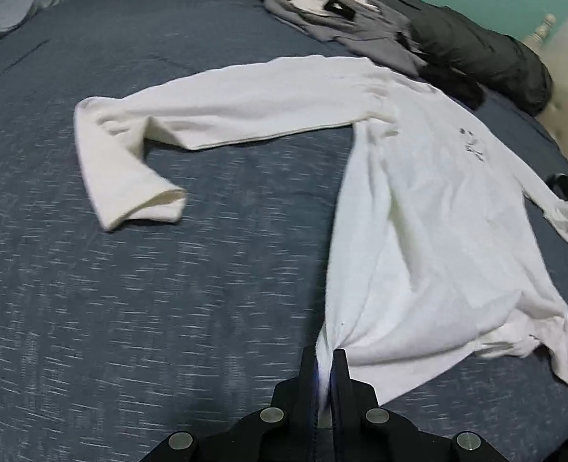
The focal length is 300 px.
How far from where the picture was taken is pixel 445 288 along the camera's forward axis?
20.1 centimetres

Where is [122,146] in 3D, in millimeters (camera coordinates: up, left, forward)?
(78, 142, 225)

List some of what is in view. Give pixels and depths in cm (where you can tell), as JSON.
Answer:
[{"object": "dark rolled duvet", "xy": [476, 60], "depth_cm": 80.8}, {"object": "dark blue bed cover", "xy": [80, 314], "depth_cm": 15.0}, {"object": "white long-sleeve shirt", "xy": [427, 219]}]

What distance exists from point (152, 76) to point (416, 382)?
0.426 metres

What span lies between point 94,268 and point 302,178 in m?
0.198

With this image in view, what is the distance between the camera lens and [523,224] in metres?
0.350

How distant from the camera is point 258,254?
217 millimetres

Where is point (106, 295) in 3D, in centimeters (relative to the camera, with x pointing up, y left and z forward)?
(-3.6, 11.6, 16.4)

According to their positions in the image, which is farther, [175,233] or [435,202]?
[435,202]

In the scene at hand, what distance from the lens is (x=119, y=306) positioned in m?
0.162

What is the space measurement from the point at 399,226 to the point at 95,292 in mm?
243

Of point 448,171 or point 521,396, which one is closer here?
point 521,396

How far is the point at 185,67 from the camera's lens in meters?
0.344

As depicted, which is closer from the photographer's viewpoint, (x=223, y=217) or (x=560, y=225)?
(x=223, y=217)

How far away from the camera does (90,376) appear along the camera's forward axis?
5.13 inches

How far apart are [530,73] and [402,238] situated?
122.1cm

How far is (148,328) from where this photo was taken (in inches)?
6.28

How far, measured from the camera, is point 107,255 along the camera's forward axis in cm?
18.1
